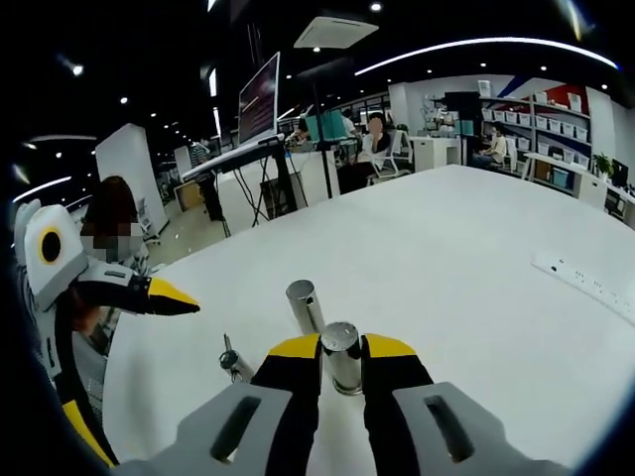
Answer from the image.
depth from camera for the spot at (200,327)
I need it in meters. 0.192 meters.
Give me the range from the camera to the clamped pin near (342,362). I need it in meters. 0.101 meters.
distance camera the spot at (208,237)
I need it in meters. 2.501 meters.
Work out how far the spot at (258,308) is from the camera's viewpoint. I need it in meters. 0.213 meters.
Estimate depth: the spot at (433,308). I need it in meters. 0.174 meters.
What depth does the camera see the spot at (209,165) at in meters? 0.365 meters.
